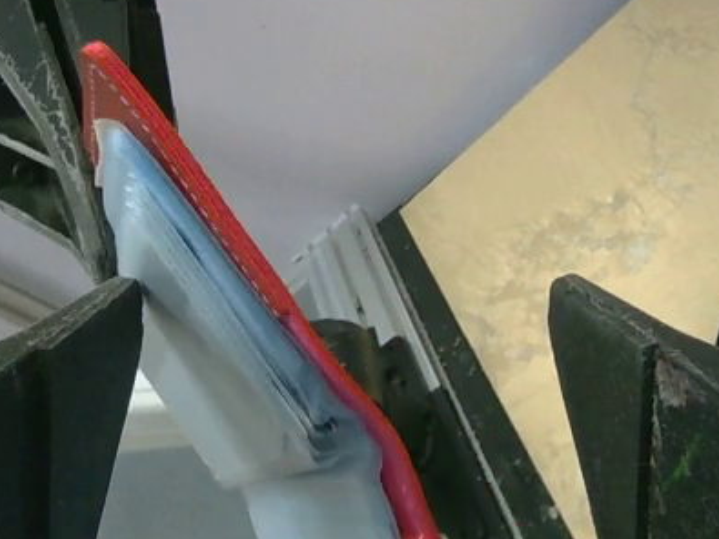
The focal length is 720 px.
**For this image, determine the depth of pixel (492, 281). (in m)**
0.614 m.

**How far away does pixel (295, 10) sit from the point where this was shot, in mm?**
Looks like 631 mm.

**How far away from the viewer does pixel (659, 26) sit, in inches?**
It's about 24.4 in away.

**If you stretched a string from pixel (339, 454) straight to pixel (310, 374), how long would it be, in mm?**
The distance is about 15 mm.

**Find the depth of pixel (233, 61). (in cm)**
It's about 64.8 cm away.

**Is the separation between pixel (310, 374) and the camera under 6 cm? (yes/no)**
No.

